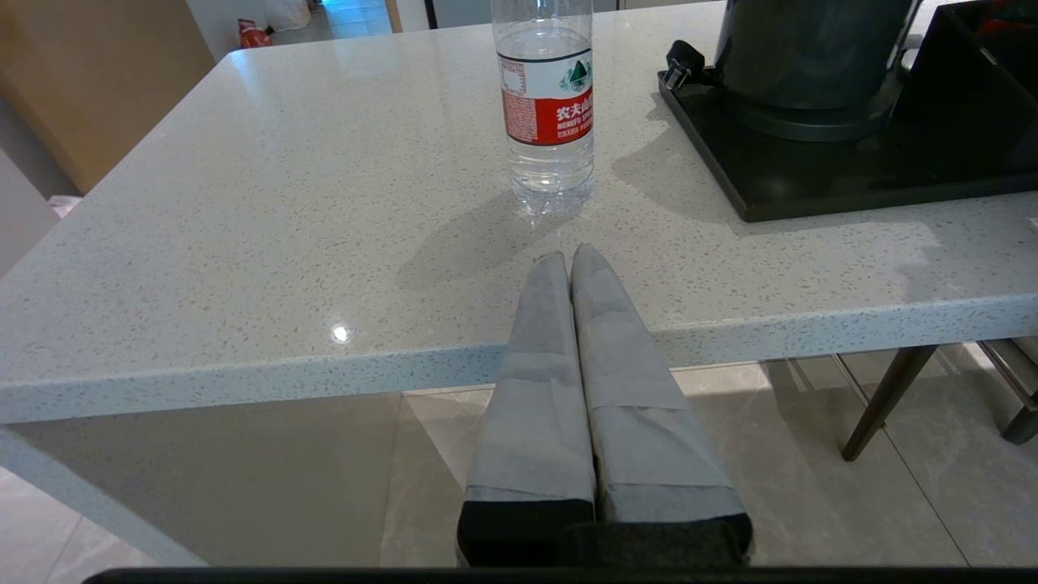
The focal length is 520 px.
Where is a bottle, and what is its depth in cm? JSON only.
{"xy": [542, 27], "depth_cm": 29.7}
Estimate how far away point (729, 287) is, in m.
0.327
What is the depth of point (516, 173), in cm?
38.0
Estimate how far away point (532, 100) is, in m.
0.323
